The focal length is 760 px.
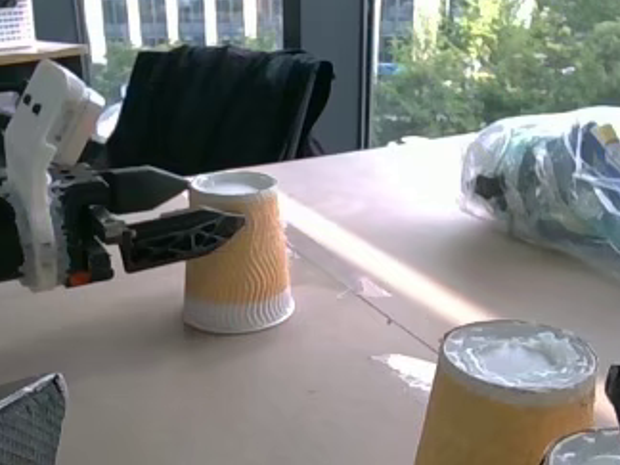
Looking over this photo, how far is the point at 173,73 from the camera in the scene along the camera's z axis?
127.9 centimetres

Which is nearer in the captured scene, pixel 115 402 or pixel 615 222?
pixel 115 402

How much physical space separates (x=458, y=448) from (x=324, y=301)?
246 millimetres

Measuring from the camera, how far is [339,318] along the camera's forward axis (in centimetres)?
48.4

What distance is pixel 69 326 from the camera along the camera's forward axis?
0.465m

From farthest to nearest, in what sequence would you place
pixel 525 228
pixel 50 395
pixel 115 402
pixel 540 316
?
pixel 525 228 → pixel 540 316 → pixel 115 402 → pixel 50 395

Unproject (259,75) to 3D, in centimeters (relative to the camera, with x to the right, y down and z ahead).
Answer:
(-7.6, -22.9, 114.3)

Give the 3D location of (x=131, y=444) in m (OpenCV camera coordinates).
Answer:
(-0.086, 0.102, 0.353)

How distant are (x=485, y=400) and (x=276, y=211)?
22.7cm

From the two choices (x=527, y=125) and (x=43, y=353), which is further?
(x=527, y=125)

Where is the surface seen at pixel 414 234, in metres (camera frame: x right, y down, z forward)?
(0.084, 0.003, 0.625)

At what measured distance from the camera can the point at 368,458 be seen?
34.9cm

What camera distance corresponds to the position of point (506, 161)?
0.589 metres

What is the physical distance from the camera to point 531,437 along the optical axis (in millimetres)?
250

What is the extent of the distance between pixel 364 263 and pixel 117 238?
0.221m

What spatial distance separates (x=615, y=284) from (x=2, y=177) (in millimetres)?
405

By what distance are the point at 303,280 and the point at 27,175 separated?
0.224 metres

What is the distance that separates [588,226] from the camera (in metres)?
0.542

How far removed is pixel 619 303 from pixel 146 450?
0.326m

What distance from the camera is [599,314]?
49.0cm

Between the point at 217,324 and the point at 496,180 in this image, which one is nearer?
the point at 217,324

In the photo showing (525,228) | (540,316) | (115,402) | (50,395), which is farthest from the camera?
(525,228)

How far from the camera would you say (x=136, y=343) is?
1.472 feet
